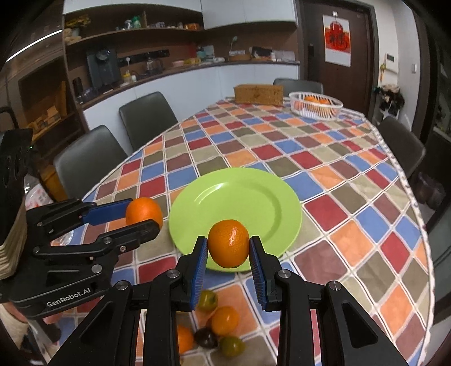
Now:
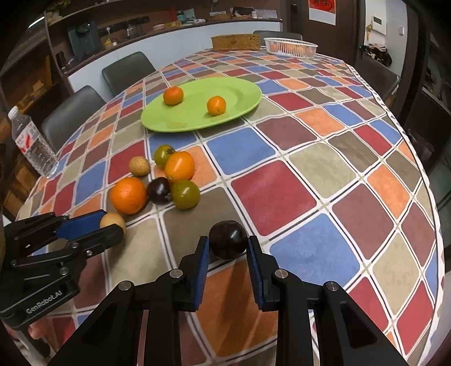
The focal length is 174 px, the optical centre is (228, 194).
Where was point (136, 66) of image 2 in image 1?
[154, 107]
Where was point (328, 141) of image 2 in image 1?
[356, 272]
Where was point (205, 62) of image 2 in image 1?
[229, 124]
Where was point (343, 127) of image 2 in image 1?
[371, 246]
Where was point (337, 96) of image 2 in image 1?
[368, 191]
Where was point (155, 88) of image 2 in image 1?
[177, 159]
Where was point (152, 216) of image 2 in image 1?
[200, 353]
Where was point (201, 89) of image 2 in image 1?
[232, 185]
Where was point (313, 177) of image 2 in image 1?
hidden
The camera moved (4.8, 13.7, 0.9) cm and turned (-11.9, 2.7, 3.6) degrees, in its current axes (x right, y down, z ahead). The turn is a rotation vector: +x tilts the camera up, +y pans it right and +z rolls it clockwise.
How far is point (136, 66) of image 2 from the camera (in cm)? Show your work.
Match in image 1: (154, 107)
Lens distortion: too large to triangulate
Estimated depth ~ 81.6 cm
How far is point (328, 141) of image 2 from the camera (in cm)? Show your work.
Match in image 1: (356, 272)
Lens distortion: too large to triangulate
Estimated depth ~ 20.5 cm
